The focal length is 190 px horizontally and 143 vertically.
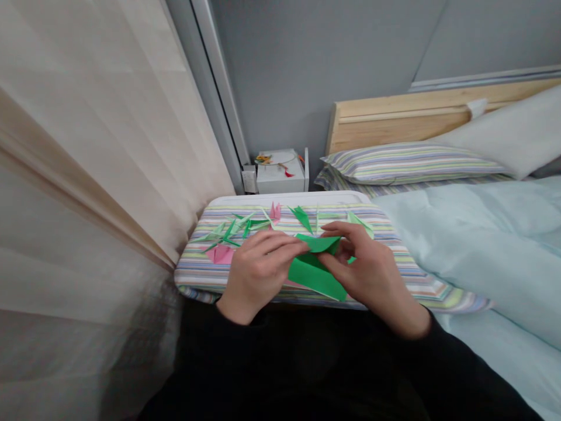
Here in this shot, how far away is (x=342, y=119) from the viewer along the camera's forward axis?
1.06 metres

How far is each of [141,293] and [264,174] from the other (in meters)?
0.81

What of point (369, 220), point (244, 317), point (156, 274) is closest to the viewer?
point (244, 317)

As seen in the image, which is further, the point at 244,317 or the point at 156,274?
the point at 156,274

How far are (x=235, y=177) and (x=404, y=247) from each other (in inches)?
33.27

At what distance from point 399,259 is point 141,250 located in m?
0.49

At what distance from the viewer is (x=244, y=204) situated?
56.1cm

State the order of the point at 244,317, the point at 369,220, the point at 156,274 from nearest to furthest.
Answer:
the point at 244,317
the point at 156,274
the point at 369,220

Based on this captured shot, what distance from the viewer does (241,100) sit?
3.722 ft

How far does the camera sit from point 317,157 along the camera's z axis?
56.94 inches

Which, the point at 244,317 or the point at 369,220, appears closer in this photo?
the point at 244,317

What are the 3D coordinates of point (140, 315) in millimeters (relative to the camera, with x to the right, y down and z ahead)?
(-254, 253, 311)

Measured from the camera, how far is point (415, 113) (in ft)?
3.56

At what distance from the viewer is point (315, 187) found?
5.257 ft

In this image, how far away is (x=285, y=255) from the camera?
20.3 cm

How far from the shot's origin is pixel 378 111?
1060mm

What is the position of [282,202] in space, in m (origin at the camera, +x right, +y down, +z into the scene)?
(0.005, -0.030, 0.564)

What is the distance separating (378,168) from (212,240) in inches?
32.97

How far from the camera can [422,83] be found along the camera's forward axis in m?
1.15

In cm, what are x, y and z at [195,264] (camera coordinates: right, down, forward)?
(-18.7, 16.0, 39.3)

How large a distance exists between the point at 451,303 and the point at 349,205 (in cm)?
31.9

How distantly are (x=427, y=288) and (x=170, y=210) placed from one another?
53.0 centimetres
